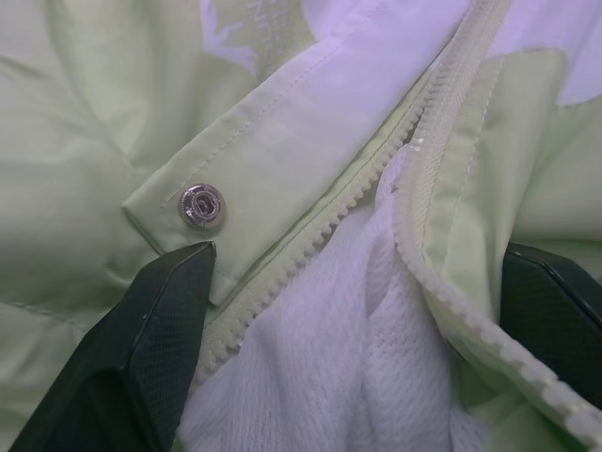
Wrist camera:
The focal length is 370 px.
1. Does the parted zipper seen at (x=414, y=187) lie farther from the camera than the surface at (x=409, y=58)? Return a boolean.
false
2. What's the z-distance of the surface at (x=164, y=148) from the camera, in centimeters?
approx. 10.2 cm
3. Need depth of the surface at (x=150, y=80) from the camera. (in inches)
approx. 4.2 in
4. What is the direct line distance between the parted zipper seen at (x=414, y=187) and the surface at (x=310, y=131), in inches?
approx. 1.5 in
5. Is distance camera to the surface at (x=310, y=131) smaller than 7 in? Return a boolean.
true
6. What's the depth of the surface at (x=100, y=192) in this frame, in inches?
approx. 3.5 in
